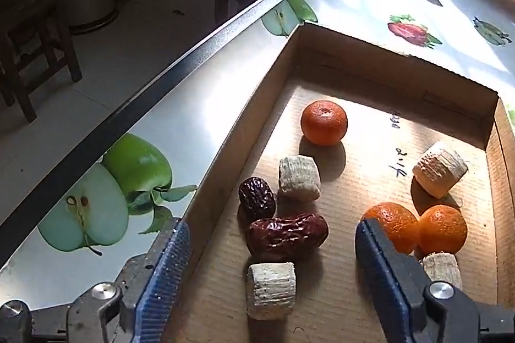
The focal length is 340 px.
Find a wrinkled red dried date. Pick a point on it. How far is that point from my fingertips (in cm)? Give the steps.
Where the fingertips would meet: at (272, 223), depth ≈ 13.1 cm
Wrinkled red dried date: at (281, 239), depth ≈ 16.3 cm
Forward = object depth - fingertip depth = 16.3 - 13.1 = 3.2 cm
Right of the fingertips ≈ 0.5 cm
Down from the fingertips ≈ 1.7 cm
Distance = √(forward² + right² + down²) = √(3.2² + 0.5² + 1.7²) = 3.7 cm
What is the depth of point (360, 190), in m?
0.216
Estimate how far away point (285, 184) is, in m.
0.192
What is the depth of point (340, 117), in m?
0.226
